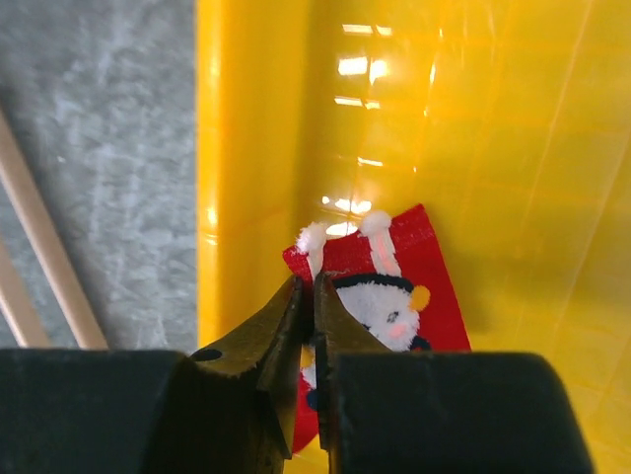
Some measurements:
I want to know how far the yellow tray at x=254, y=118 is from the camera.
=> 0.150m
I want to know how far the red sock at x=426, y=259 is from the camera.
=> 0.163m
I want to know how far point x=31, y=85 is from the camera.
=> 0.253m
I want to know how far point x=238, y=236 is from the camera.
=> 0.161m
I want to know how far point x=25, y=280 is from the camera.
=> 0.325m
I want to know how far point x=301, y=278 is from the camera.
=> 0.138m
